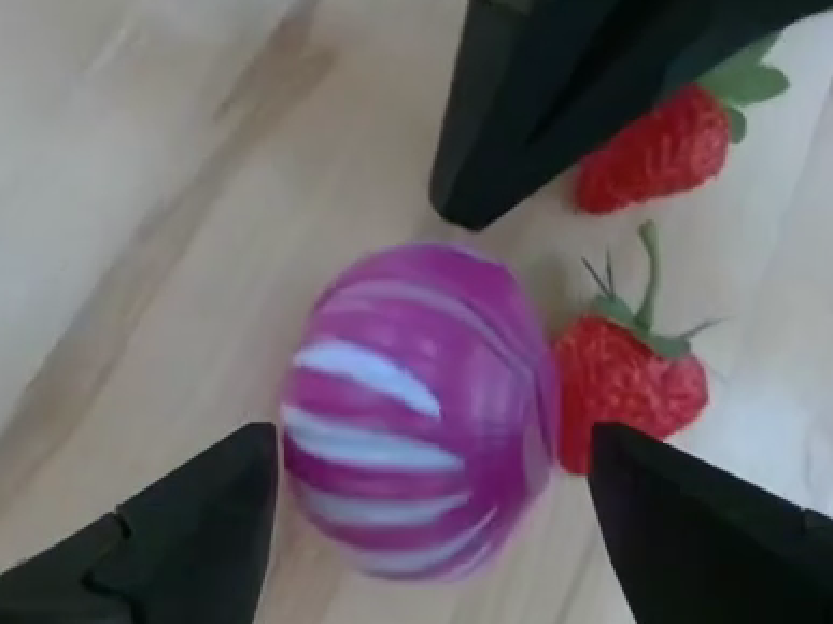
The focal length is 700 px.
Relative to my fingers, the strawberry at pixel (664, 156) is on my right.
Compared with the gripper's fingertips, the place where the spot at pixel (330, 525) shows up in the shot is lower.
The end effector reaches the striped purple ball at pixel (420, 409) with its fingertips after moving 0.2in left, 0.5in up and 0.4in back.
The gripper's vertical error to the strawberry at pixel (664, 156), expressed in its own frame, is 1.6in up.
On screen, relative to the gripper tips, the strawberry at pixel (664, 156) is higher.
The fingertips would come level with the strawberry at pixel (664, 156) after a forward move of 2.3in.
